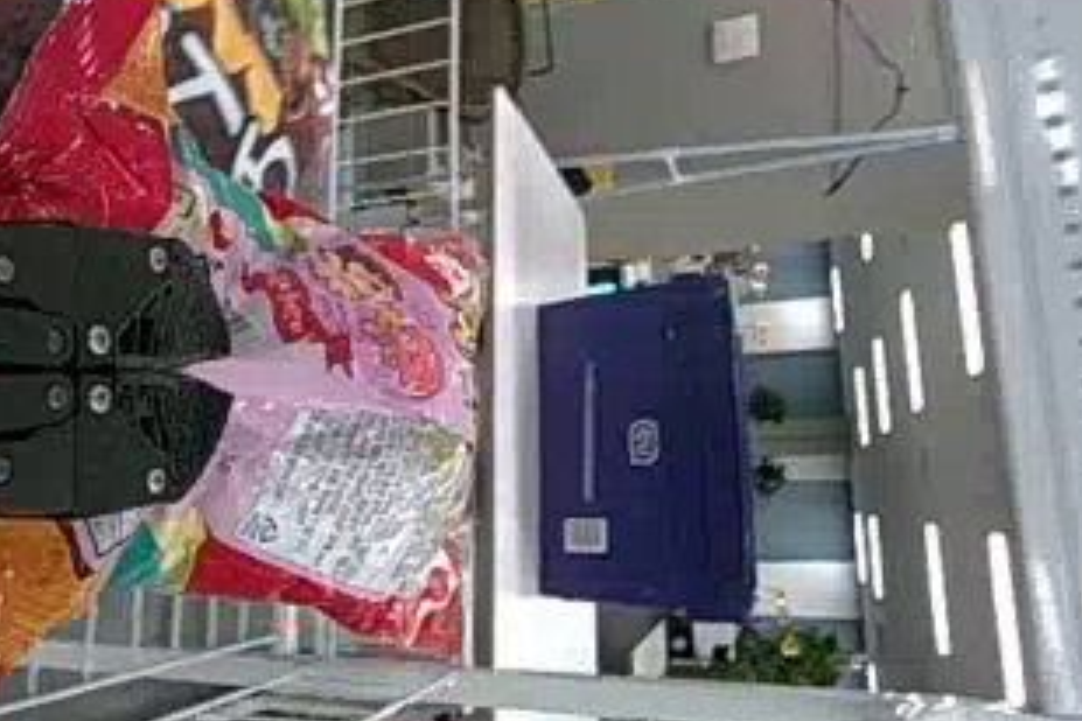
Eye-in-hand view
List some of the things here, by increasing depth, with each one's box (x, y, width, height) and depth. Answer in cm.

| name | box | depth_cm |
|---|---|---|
| blue box | [539, 280, 217, 340] | 119.5 |
| green potted plant | [672, 623, 179, 63] | 793.7 |

